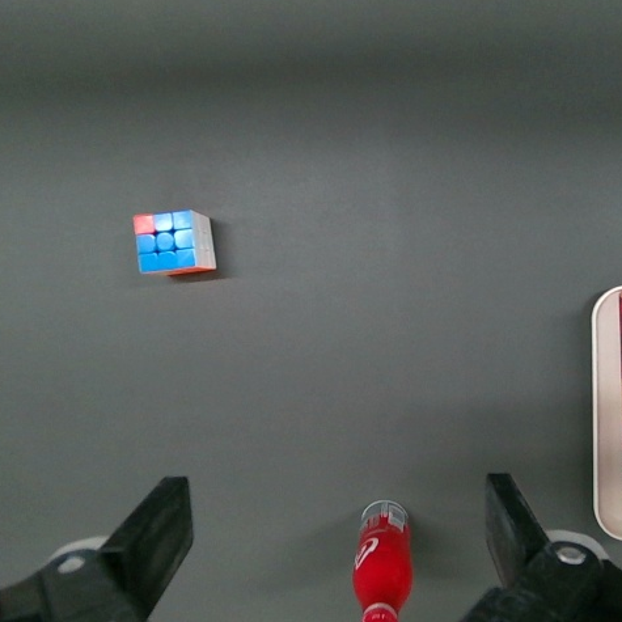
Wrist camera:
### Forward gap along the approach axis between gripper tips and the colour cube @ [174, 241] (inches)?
13.2 inches ahead.

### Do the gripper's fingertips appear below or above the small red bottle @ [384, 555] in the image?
In the image, the gripper's fingertips are above the small red bottle @ [384, 555].

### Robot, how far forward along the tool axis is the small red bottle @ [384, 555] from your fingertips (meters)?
Still 0.227 meters.

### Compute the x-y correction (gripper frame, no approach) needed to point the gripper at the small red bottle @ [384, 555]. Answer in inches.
Aligning the claw with the small red bottle @ [384, 555] in the gripper frame takes 0.9 inches right and 7.4 inches down.

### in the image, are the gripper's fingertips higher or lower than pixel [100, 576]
The gripper's fingertips are higher in the image.

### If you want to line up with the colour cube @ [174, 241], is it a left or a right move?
Confirmed: left.

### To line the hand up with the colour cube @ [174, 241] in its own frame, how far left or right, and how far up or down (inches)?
The in-plane displacement from the gripper axis to the colour cube @ [174, 241] amounts to 6.8 inches left and 2.7 inches up.

